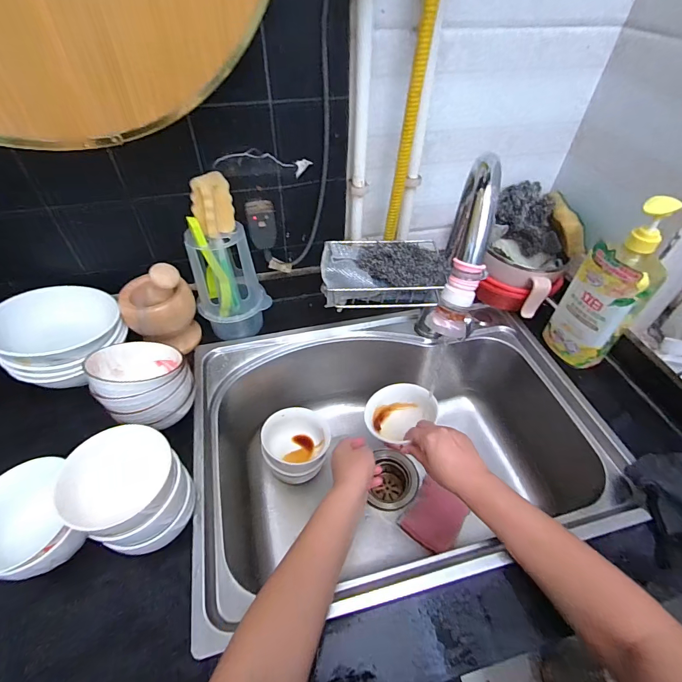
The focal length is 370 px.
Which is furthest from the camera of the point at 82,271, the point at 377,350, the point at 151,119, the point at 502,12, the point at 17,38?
the point at 377,350

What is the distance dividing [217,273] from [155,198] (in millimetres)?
144

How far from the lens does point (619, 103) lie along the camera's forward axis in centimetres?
58.0

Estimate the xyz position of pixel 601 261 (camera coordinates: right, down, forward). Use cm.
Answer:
(36.7, -11.2, 52.8)

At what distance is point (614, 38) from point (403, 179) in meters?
0.373

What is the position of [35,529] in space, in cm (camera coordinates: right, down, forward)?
(-33.6, 20.7, 41.2)

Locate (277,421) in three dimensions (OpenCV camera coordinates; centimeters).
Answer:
(-11.3, 14.3, 66.6)

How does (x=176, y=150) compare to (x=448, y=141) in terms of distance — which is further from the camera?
(x=448, y=141)

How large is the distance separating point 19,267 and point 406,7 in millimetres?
649

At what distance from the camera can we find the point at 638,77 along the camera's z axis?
55.2cm

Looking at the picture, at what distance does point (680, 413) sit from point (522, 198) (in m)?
0.414

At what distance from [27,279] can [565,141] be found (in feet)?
3.016

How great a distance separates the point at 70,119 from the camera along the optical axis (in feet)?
1.173

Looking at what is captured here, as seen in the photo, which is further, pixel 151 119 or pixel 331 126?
pixel 331 126

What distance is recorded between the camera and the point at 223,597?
0.407m

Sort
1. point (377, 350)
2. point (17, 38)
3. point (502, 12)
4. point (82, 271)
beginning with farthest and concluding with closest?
point (377, 350) → point (82, 271) → point (502, 12) → point (17, 38)

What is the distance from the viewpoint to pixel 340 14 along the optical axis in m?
0.454

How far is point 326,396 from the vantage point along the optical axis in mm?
743

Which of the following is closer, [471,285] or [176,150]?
[471,285]

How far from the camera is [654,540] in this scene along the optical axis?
0.447 meters

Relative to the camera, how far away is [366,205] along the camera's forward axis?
64.3 centimetres

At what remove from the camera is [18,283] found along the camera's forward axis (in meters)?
0.570

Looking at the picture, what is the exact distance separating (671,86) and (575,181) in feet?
0.557
